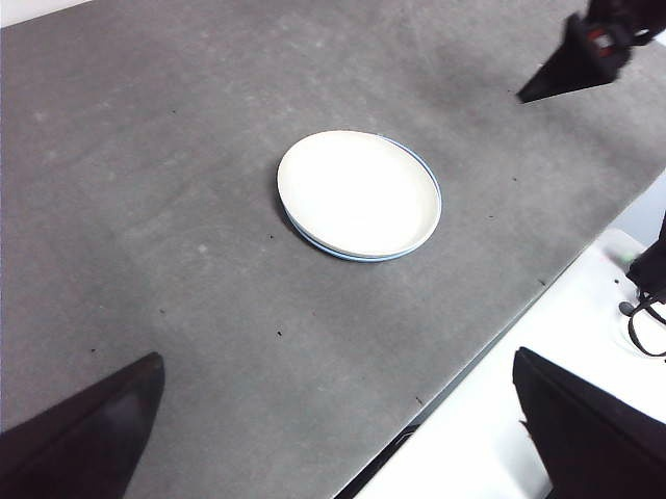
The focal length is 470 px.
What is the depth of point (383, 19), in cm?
81.3
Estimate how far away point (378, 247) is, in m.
0.552
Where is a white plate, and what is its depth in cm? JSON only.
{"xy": [357, 192], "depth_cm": 59.3}
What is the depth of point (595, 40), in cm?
47.2
